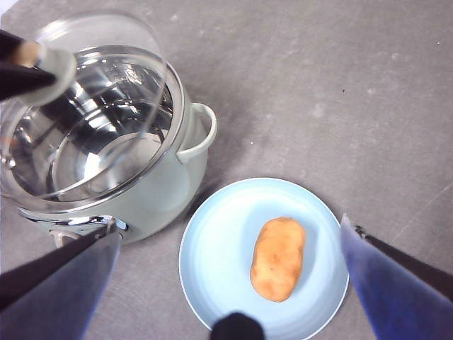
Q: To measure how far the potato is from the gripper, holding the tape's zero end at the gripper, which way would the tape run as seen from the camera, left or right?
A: right
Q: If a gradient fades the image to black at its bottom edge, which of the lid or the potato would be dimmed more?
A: the potato
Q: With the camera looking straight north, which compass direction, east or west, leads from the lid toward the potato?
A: east
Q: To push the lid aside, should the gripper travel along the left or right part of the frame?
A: left
